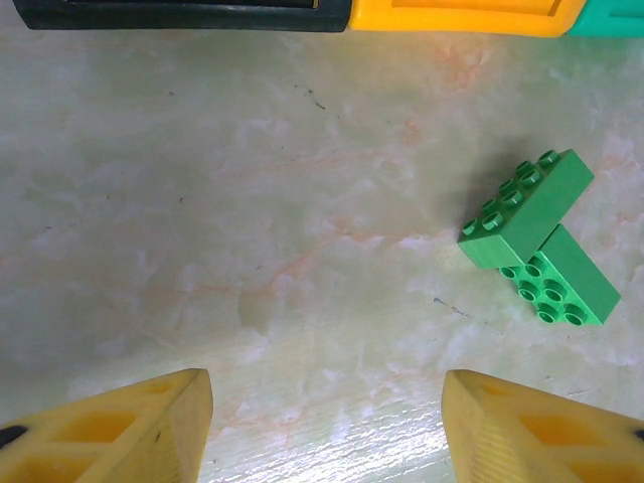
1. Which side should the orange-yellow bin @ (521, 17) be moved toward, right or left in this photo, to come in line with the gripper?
left
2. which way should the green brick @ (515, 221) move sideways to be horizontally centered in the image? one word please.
left
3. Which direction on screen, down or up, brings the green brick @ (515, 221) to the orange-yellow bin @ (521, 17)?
up
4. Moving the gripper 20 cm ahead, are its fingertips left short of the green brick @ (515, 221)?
no
